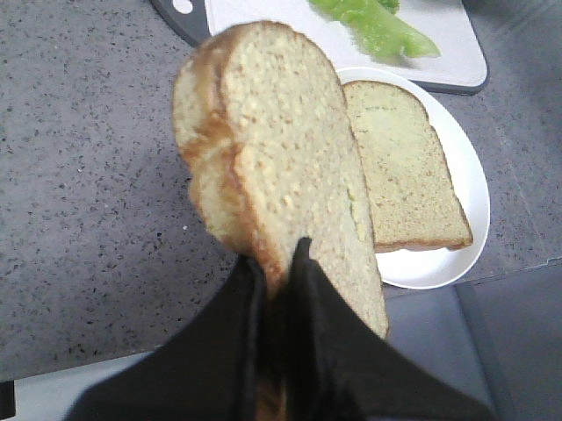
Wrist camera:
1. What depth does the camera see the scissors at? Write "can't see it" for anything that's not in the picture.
can't see it
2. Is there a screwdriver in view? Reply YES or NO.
NO
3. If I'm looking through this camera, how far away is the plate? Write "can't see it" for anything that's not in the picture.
376 mm
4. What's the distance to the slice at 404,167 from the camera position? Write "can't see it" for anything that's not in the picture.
319 mm
